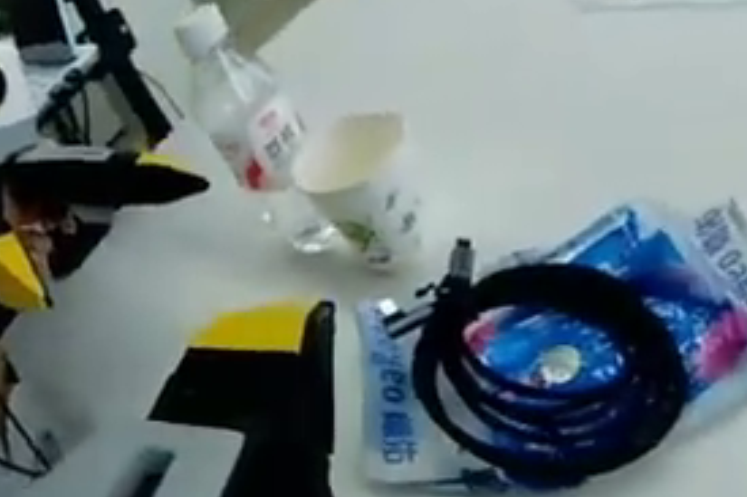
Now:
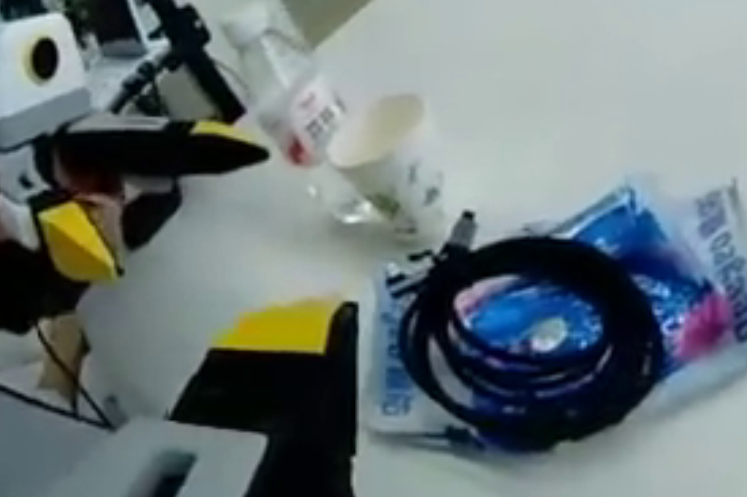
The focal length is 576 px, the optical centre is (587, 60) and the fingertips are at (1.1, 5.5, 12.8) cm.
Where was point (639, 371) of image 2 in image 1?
[664, 398]
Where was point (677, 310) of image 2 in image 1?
[694, 331]
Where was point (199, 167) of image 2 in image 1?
[141, 197]
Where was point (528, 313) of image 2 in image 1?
[536, 344]
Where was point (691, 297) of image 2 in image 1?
[707, 316]
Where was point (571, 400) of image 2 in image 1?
[598, 434]
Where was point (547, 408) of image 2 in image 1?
[573, 444]
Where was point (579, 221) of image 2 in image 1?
[575, 245]
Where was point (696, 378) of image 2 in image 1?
[723, 397]
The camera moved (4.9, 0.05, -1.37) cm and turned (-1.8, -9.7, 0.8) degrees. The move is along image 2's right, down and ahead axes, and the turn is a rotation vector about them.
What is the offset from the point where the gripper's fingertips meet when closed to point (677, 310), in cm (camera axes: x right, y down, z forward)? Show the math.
Same point in image 1: (694, 331)
Lens distortion: significant, but it mostly cancels in the depth
Without the rotation = (694, 331) rotated by (1.8, 9.7, -0.8) degrees = (801, 319)
Disparity in x = 801 − 677 = 124 px
Pixels from centre = 801 − 587 = 214 px
Depth = (focal length × move right − pixels from centre × move ahead) / disparity = (576 × 4.9 − 214 × (-1.37)) / 124 = (2822.4 − (-293.18)) / 124 = 3115.58 / 124 = 25.1 cm
Right of the camera ≈ 4.3 cm
Down from the camera ≈ 11.8 cm
From the fingertips = (right, down, depth) − fingertips = (4.3, 11.8, 25.1) − (1.1, 5.5, 12.8) = (3.2, 6.3, 12.3) cm
Between the fingers? no
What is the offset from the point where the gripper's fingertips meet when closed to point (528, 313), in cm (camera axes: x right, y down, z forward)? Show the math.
Same point in image 1: (536, 344)
Lens distortion: significant, but it mostly cancels in the depth
Without the rotation = (536, 344) rotated by (1.8, 9.7, -0.8) degrees = (638, 322)
Disparity in x = 638 − 528 = 110 px
Pixels from centre = 638 − 587 = 51 px
Depth = (focal length × move right − pixels from centre × move ahead) / disparity = (576 × 4.9 − 51 × (-1.37)) / 110 = (2822.4 − (-69.87)) / 110 = 2892.27 / 110 = 26.3 cm
Right of the camera ≈ -2.9 cm
Down from the camera ≈ 12.5 cm
From the fingertips = (right, down, depth) − fingertips = (-2.9, 12.5, 26.3) − (1.1, 5.5, 12.8) = (-4.0, 7.0, 13.5) cm
Between the fingers? no
